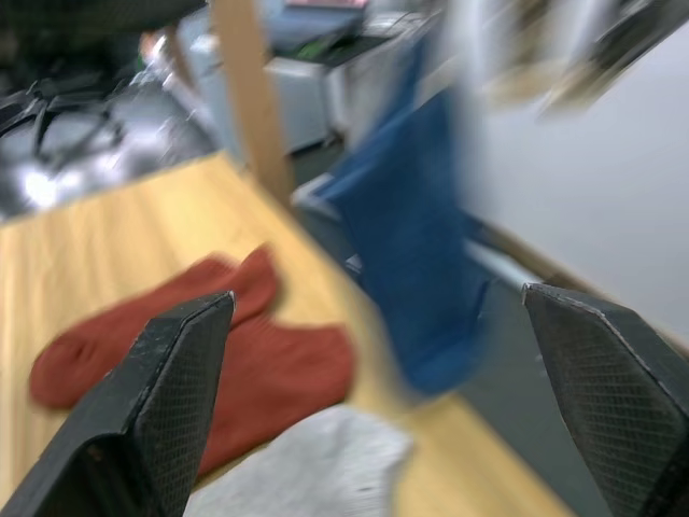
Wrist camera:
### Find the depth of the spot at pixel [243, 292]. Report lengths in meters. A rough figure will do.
0.35

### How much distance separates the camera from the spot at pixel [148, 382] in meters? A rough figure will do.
0.06

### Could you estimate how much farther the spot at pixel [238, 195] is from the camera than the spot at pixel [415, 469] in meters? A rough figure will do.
0.24

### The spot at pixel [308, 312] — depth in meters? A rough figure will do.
0.33

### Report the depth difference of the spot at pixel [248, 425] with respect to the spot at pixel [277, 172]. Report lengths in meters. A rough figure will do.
-0.23

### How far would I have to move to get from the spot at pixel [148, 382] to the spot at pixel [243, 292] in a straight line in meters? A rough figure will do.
0.29

